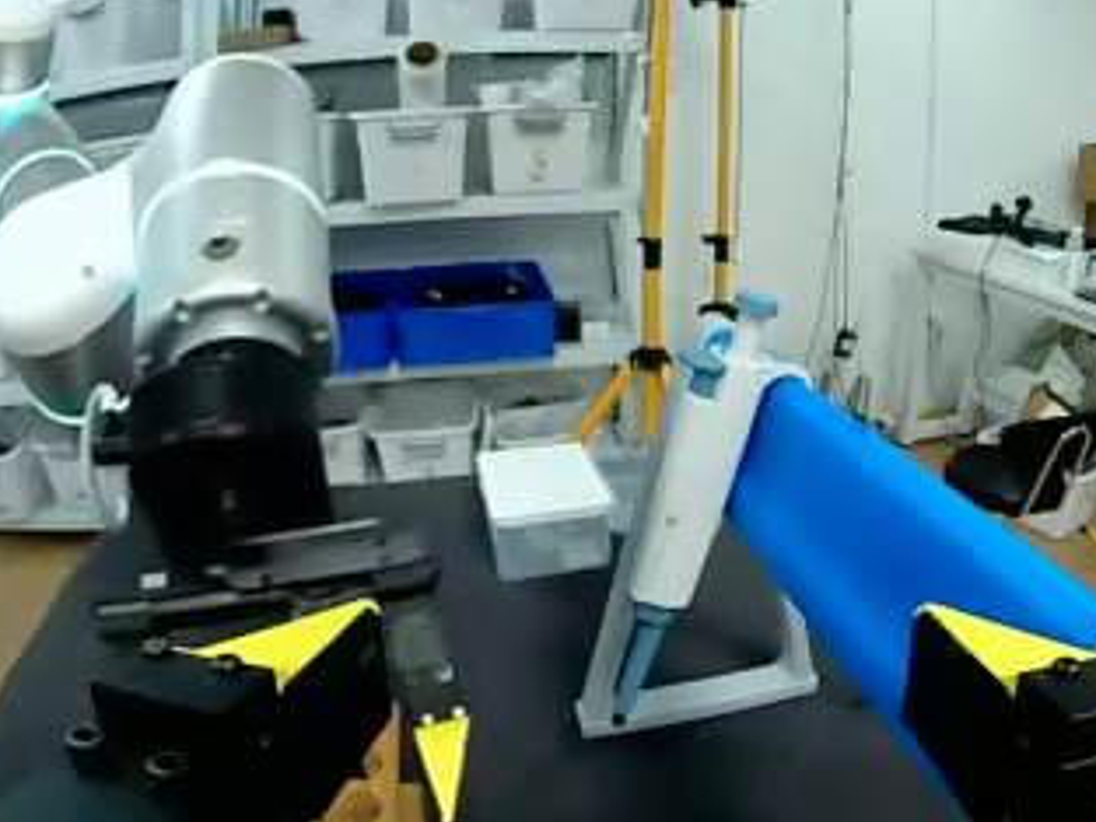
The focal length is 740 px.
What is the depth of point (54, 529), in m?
1.796
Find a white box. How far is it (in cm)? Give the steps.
Location: (548, 501)
Endpoints: (488, 518), (609, 499)
Apparent span = sqrt((609 - 488)**2 + (518 - 499)**2) = 122 px
True span ~ 10.3 cm
Distance = focal length * true span / apparent span = 740 * 10.3 / 122 = 62.5 cm
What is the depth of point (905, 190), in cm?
268.4
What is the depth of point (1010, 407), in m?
2.516
